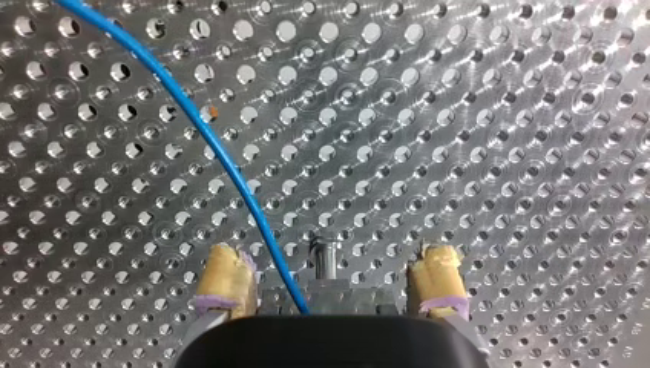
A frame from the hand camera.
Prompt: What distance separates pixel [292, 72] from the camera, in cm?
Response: Approximately 22.6 cm

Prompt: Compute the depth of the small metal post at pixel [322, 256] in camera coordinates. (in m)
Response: Approximately 0.260 m

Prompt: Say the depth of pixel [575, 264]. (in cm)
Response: Approximately 28.2 cm

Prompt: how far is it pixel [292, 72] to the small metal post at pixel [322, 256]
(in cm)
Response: Approximately 10.2 cm

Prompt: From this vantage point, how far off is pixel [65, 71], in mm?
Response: Approximately 222 mm

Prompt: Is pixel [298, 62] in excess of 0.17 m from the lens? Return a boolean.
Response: True

